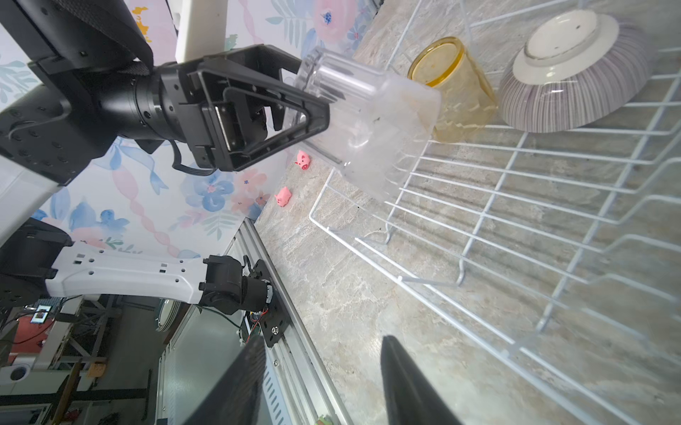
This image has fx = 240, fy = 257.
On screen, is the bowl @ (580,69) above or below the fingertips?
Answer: above
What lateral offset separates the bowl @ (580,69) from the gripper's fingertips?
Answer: 224 mm right
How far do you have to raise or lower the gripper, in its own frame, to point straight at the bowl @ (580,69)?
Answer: 97 mm up
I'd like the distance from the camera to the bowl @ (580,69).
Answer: 205 mm
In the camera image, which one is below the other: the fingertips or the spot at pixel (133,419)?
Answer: the spot at pixel (133,419)
